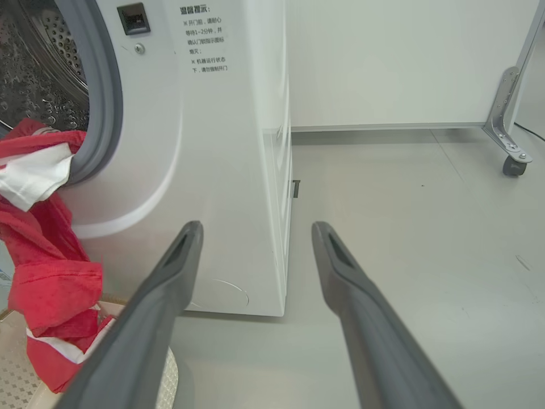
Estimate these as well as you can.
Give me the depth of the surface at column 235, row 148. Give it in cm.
25.0 centimetres
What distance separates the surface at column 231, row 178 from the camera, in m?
0.269 metres
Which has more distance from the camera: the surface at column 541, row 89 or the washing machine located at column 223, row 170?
the surface at column 541, row 89
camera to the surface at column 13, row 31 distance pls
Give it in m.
0.468 metres
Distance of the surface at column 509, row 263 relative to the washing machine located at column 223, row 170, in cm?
55.8 centimetres
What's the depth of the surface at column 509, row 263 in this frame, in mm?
527 millimetres
